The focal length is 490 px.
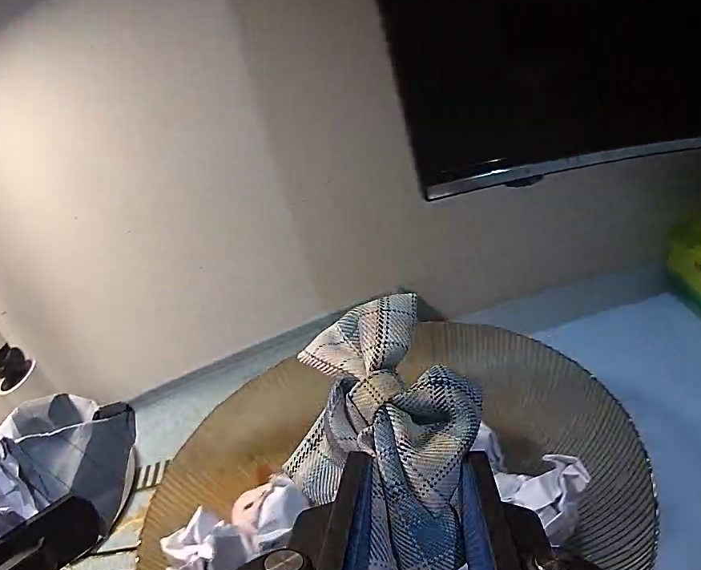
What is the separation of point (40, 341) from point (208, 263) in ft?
0.67

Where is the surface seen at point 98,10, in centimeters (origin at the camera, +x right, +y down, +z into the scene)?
(-19.3, -20.9, 29.5)

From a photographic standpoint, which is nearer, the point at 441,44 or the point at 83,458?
the point at 83,458

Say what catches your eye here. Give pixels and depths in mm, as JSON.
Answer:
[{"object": "knotted blue plaid cloth", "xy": [396, 422], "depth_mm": 132}]

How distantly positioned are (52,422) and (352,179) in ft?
0.94

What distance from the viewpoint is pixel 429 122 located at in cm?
25.7

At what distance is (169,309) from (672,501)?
0.42 m

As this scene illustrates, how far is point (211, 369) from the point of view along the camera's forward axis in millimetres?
453

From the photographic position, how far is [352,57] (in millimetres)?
334

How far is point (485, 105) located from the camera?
0.25 meters

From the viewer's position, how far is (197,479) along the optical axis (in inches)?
11.28

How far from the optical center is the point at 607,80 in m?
0.24

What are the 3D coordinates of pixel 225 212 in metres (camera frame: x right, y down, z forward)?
(-0.100, -0.059, 0.385)

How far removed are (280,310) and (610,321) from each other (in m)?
0.29

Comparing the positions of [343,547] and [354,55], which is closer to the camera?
[343,547]

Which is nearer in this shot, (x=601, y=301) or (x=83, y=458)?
(x=83, y=458)

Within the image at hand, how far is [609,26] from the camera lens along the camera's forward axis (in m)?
0.23

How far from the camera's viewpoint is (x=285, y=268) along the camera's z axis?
1.355ft
